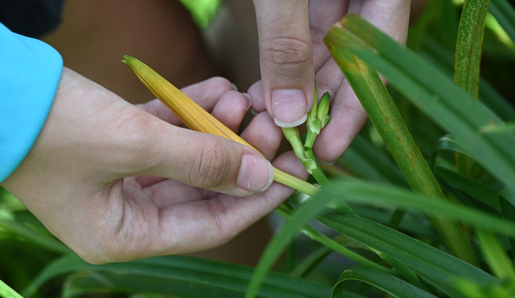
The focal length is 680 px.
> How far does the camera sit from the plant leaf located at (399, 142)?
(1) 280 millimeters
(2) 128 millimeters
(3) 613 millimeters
(1) 280 millimeters
